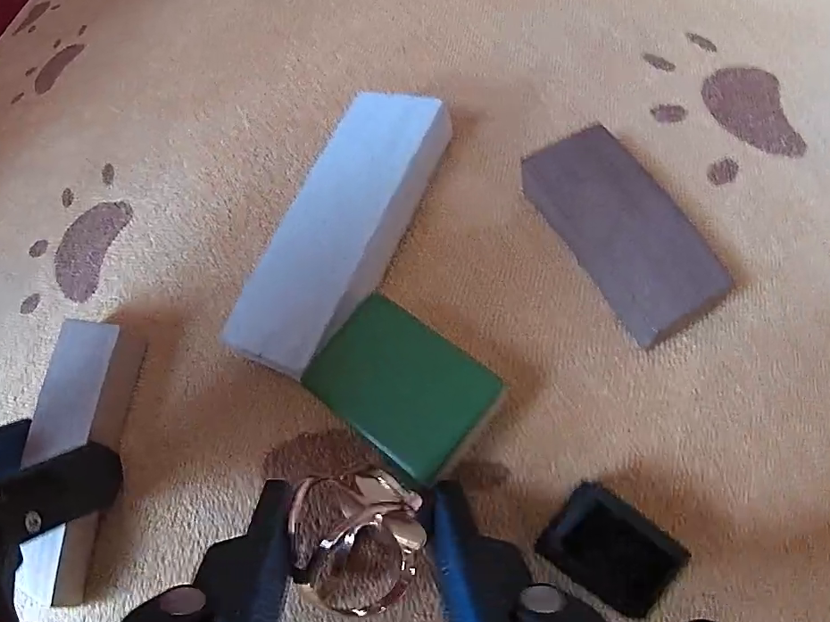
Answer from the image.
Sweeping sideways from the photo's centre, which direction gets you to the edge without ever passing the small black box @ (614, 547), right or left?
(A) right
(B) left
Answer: B
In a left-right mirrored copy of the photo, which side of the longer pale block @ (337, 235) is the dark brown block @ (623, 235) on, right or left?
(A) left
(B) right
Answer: A
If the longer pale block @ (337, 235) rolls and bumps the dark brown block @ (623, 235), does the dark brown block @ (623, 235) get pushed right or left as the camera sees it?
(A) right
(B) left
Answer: A
